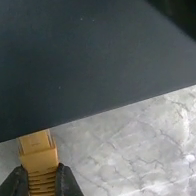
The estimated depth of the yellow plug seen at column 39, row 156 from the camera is 13.8 centimetres.
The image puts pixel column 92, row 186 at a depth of 16.3 centimetres.
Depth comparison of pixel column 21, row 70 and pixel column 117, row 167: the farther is pixel column 117, row 167.
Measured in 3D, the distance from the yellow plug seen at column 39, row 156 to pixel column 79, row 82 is 3.4 centimetres.
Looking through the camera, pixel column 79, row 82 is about 12.1 centimetres away.
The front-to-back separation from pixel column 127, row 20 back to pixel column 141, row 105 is 3.9 centimetres.
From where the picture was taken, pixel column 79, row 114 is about 12.6 centimetres away.
